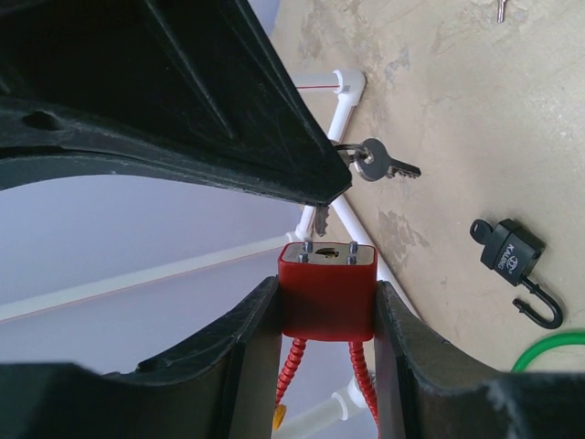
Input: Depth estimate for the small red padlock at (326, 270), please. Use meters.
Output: 0.126 meters
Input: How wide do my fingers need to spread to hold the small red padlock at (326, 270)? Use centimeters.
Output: 3.1 centimeters
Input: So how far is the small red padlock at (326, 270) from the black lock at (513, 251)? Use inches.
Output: 12.6 inches
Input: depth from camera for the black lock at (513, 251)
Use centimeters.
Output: 39.7 centimeters
